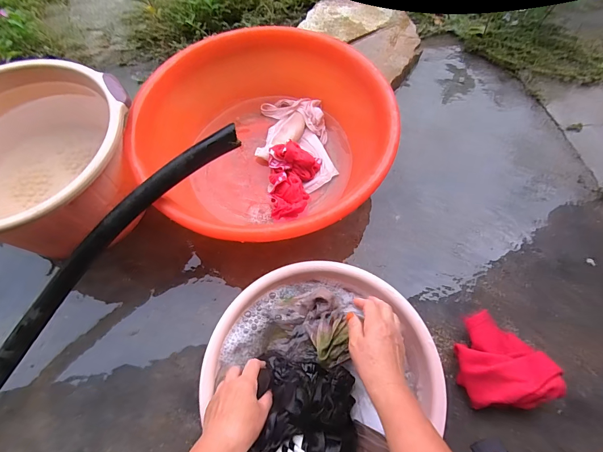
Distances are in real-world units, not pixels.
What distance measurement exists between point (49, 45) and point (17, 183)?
24.52 inches

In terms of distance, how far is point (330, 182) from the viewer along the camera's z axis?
2.545ft

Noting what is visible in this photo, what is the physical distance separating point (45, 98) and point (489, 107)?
3.617 ft

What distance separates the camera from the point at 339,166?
797 millimetres

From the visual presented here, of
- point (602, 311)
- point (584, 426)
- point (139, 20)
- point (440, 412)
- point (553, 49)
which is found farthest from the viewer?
point (139, 20)

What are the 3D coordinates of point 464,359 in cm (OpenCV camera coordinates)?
(28.1, 23.0, 56.4)

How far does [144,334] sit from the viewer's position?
0.62 meters

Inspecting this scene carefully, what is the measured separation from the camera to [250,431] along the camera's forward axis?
374mm

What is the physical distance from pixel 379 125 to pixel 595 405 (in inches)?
25.08

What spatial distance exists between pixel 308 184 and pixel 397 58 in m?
0.50

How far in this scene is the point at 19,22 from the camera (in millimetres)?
927

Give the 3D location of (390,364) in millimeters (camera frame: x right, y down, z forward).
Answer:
(107, 166, 394)

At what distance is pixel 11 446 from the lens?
21.72 inches

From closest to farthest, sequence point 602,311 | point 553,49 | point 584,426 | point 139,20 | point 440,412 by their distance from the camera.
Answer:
1. point 440,412
2. point 584,426
3. point 602,311
4. point 553,49
5. point 139,20

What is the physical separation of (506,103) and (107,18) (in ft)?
4.21

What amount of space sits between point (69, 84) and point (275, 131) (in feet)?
1.48

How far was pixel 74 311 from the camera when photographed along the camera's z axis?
2.133ft

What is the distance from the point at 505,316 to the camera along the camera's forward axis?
0.65m

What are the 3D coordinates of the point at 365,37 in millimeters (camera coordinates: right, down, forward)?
(192, -565, 984)

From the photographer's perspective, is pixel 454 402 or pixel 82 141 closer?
pixel 454 402

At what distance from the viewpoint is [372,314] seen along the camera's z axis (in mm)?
443

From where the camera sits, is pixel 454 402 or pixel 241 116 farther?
pixel 241 116
